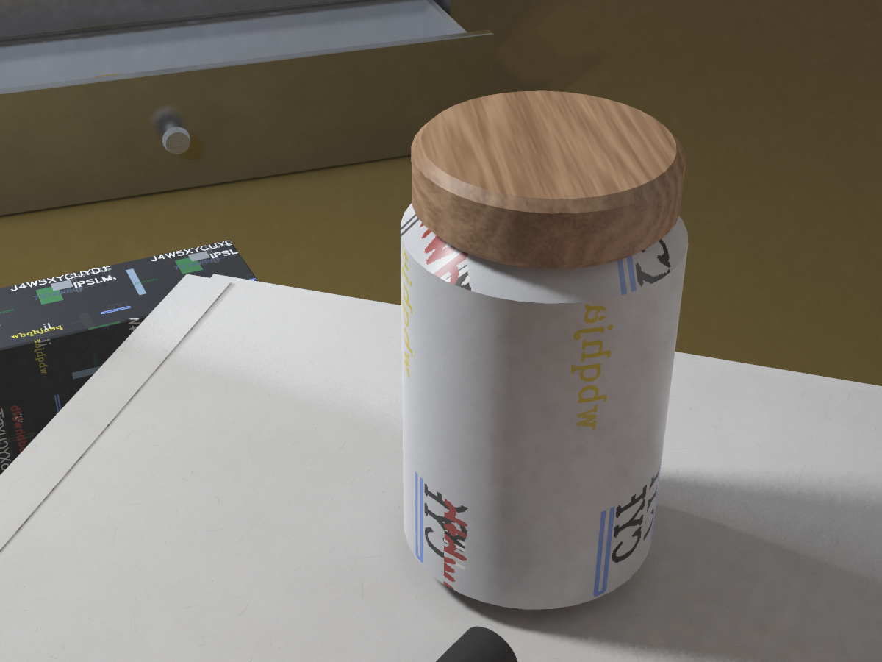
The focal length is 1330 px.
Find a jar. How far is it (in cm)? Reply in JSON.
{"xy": [538, 343], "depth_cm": 25.8}
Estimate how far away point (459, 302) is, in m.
0.260
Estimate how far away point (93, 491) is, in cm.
33.9
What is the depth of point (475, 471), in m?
0.279
